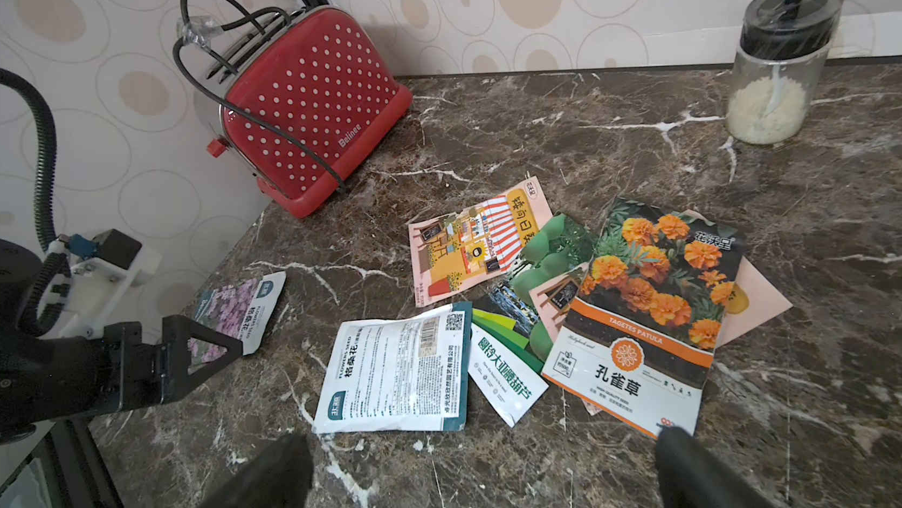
remaining fingertip advance to the marigold packet at 655,313?
(A) 17.9 cm
(B) 9.0 cm
(C) 4.6 cm
Answer: A
In which lateral direction, left or right, does the marigold packet at 655,313 sit relative to the gripper?
(A) right
(B) left
Answer: A
